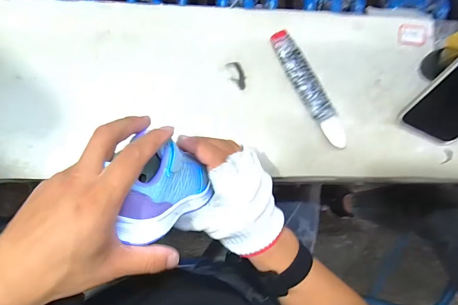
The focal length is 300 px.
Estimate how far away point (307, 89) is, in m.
0.378
